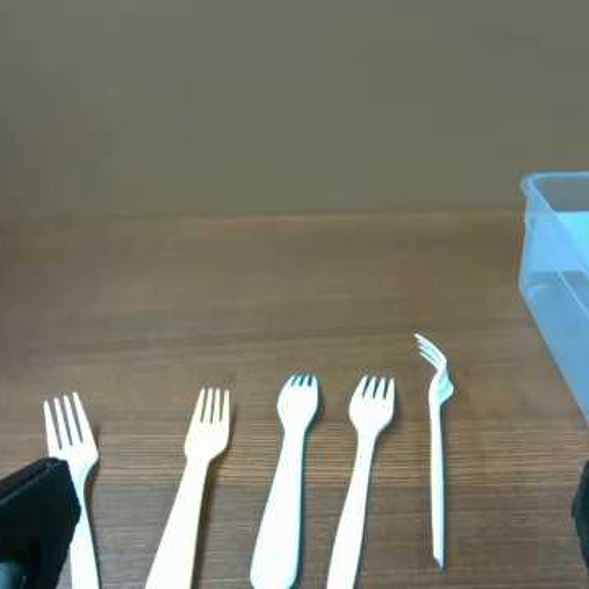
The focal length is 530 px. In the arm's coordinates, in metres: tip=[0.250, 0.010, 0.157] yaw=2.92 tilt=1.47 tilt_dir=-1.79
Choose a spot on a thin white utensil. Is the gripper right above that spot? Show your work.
Thin white utensil: pixel (275, 555)
Going straight down, the gripper lands: below the image
Error right in the image: about -0.032 m
Error up in the image: about 0.091 m
Image right, in the arm's axes = (cos(yaw), sin(yaw)) = (cos(2.92), sin(2.92)) = (-0.976, 0.220)
Image up, in the arm's axes = (-sin(yaw), cos(yaw)) = (-0.220, -0.976)
Move = error right * image right + error up * image up = -0.032 * (-0.976, 0.220) + 0.091 * (-0.220, -0.976) = (0.011, -0.096) m
Target = tip + move = (0.250, 0.010) + (0.011, -0.096) = (0.261, -0.086) m
Distance to move = sqrt(0.011^2 + (-0.096)^2) = 0.097 m
Lined up (within 0.02 m)? 0.097 >= 0.02, so no
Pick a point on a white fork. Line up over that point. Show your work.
White fork: pixel (79, 452)
Going straight down, the gripper lands: below the image
Error right in the image: about -0.158 m
Error up in the image: about 0.159 m
Image right, in the arm's axes = (cos(yaw), sin(yaw)) = (cos(2.92), sin(2.92)) = (-0.976, 0.220)
Image up, in the arm's axes = (-sin(yaw), cos(yaw)) = (-0.220, -0.976)
Move = error right * image right + error up * image up = -0.158 * (-0.976, 0.220) + 0.159 * (-0.220, -0.976) = (0.119, -0.190) m
Target = tip + move = (0.250, 0.010) + (0.119, -0.190) = (0.369, -0.180) m
Distance to move = sqrt(0.119^2 + (-0.190)^2) = 0.224 m
Lined up before moving (within 0.02 m)? 0.224 >= 0.02, so no
